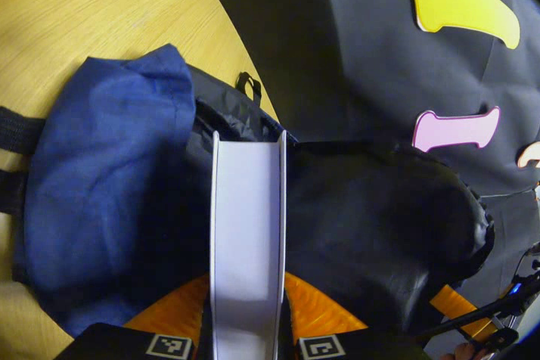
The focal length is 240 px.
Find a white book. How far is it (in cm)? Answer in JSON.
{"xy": [247, 228], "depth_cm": 11.5}
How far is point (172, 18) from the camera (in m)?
0.209
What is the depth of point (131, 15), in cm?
15.4
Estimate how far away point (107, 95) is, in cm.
11.1
